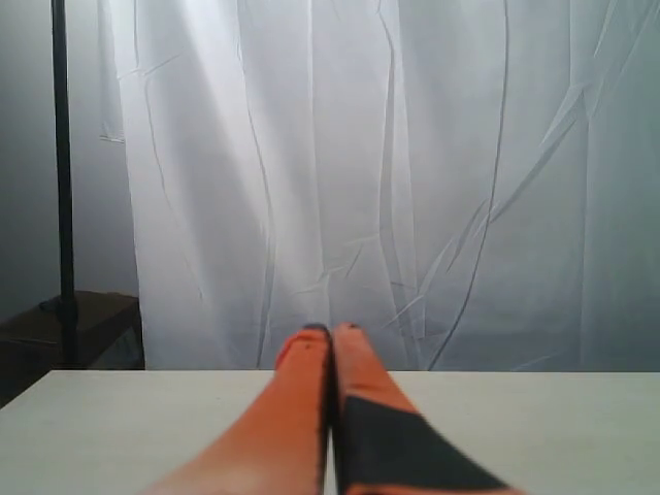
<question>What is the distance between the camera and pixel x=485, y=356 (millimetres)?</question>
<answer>854 millimetres</answer>
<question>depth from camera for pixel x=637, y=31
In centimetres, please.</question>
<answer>77.1 centimetres</answer>
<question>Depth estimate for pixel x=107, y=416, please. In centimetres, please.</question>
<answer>61.7 centimetres</answer>
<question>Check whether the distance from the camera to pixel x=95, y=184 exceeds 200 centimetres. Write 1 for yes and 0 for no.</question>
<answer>0</answer>
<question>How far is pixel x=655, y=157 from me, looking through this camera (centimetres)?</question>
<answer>79.6 centimetres</answer>
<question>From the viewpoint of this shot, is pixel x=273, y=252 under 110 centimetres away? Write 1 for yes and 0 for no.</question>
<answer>1</answer>
